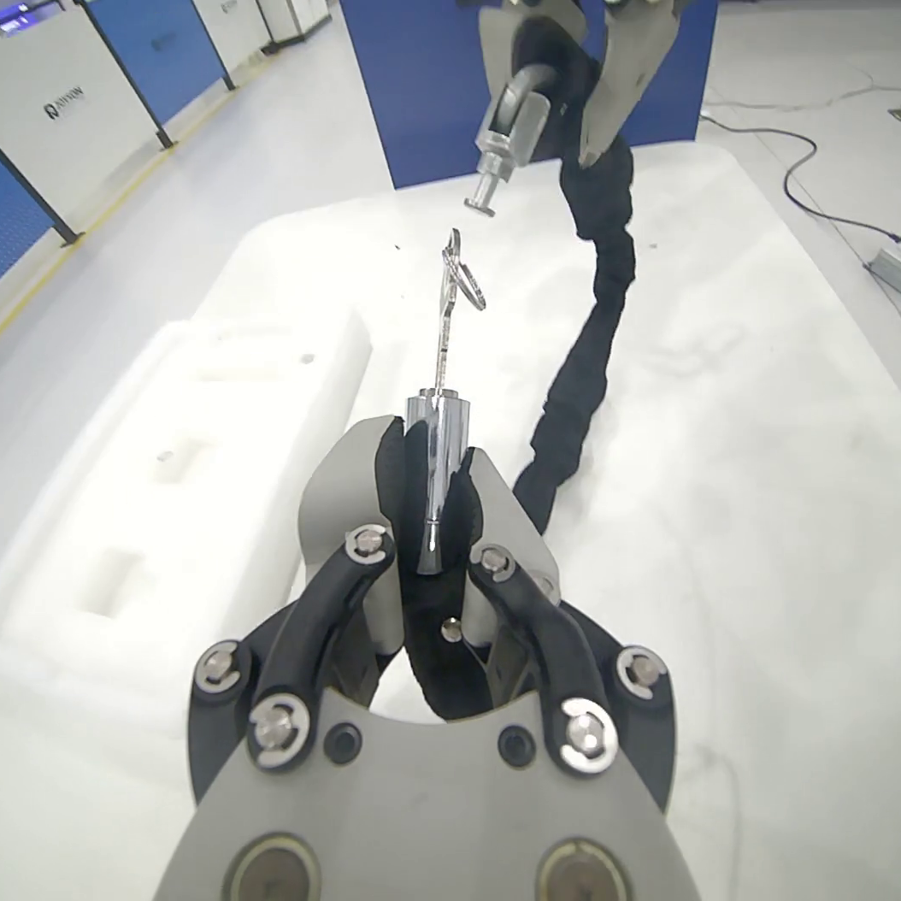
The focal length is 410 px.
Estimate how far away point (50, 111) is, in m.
2.402
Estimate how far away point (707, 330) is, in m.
0.289
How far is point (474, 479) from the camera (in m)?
0.113
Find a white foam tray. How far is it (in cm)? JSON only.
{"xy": [157, 544], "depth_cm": 25.5}
